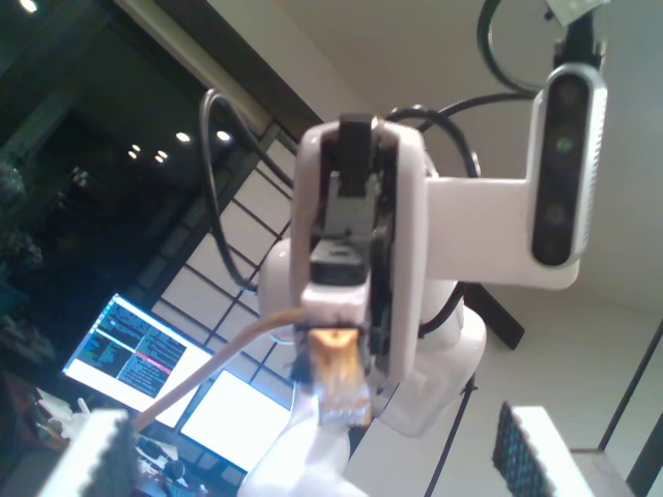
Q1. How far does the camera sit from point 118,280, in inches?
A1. 116.2 in

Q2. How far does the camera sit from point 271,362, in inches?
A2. 116.5 in

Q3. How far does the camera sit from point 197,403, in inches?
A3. 97.8 in

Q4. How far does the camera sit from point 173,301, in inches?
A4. 115.3 in

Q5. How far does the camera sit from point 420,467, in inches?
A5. 131.5 in

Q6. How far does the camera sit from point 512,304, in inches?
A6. 150.1 in

